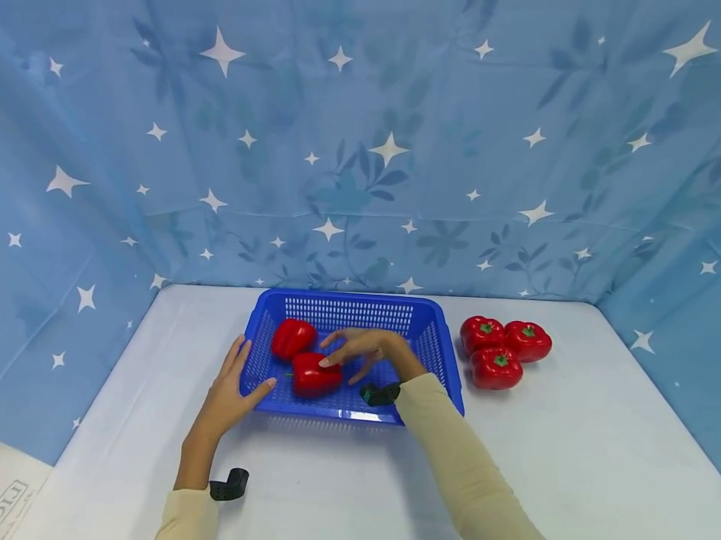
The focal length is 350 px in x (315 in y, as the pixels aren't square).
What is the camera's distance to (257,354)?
0.602 meters

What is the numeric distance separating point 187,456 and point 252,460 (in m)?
0.134

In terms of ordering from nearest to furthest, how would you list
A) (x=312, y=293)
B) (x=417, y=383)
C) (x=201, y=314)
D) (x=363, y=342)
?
1. (x=417, y=383)
2. (x=363, y=342)
3. (x=312, y=293)
4. (x=201, y=314)

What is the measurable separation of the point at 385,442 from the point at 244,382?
24.9cm

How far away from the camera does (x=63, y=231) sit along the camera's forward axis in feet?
1.522

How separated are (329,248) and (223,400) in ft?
1.292

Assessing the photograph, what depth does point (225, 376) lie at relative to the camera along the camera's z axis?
0.513 m

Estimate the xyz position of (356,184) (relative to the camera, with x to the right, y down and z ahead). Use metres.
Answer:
(-0.008, -0.169, 0.634)

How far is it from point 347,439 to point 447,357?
0.717 feet

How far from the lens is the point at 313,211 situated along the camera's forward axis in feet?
2.238

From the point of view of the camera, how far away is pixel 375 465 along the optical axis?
0.544 meters

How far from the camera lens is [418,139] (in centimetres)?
57.1

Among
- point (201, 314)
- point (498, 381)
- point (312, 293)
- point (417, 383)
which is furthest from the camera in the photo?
point (201, 314)

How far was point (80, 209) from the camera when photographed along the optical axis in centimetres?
49.5

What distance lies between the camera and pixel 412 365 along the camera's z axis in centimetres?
50.6

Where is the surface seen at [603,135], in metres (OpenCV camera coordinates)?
(0.359, -0.224, 0.584)

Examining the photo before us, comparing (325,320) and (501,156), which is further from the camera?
(325,320)

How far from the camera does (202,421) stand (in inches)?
17.78

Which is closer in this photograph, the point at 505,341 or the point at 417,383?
the point at 417,383

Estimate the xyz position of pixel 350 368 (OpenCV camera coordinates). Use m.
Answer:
(-0.021, 0.204, 0.661)

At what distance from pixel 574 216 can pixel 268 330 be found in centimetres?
60.8

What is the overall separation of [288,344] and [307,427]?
0.157 metres

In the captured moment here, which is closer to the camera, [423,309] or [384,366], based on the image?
[384,366]
